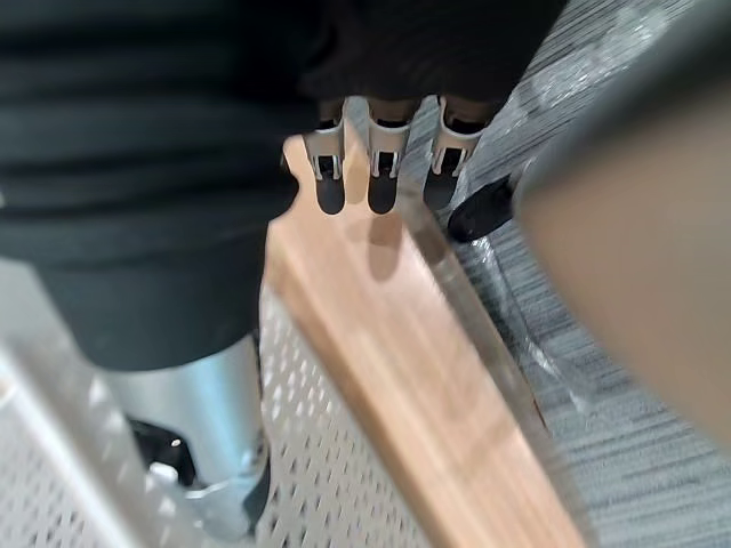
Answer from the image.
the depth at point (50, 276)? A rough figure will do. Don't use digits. five centimetres
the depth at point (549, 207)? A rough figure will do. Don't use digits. sixteen centimetres
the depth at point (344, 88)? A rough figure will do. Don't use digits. six centimetres
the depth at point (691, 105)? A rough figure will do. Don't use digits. ten centimetres
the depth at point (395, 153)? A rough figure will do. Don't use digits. fourteen centimetres
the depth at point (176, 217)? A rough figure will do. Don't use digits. five centimetres
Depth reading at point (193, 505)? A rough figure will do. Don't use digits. eight centimetres
